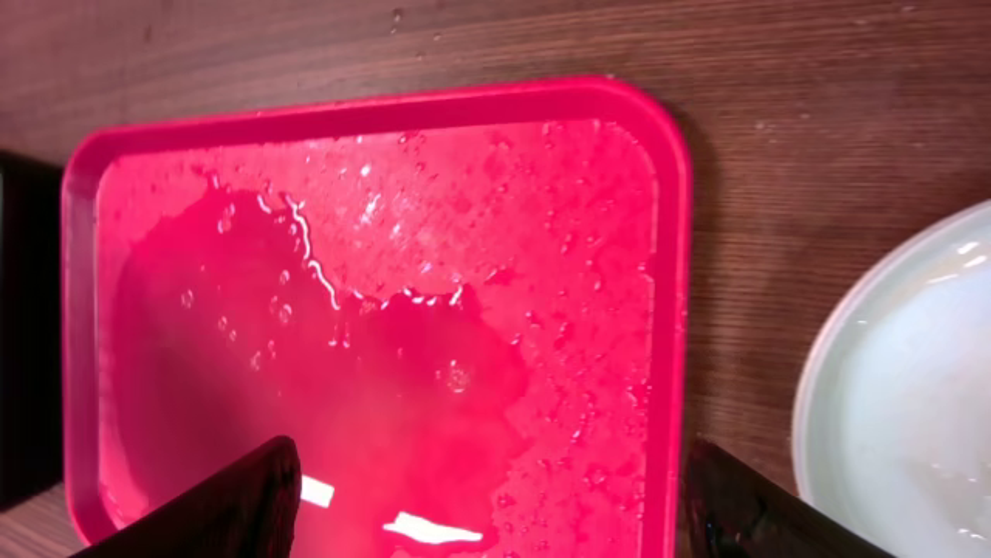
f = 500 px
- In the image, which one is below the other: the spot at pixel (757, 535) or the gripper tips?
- the spot at pixel (757, 535)
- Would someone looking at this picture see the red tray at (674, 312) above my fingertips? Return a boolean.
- true
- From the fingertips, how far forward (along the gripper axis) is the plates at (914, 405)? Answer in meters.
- 0.081 meters
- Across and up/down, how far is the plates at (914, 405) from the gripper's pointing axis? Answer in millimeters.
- right by 160 millimeters, down by 51 millimeters
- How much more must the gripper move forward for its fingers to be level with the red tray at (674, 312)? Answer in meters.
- 0.119 meters
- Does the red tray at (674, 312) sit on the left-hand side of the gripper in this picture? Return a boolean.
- false
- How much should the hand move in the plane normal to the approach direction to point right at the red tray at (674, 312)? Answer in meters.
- right by 0.078 meters, down by 0.033 meters
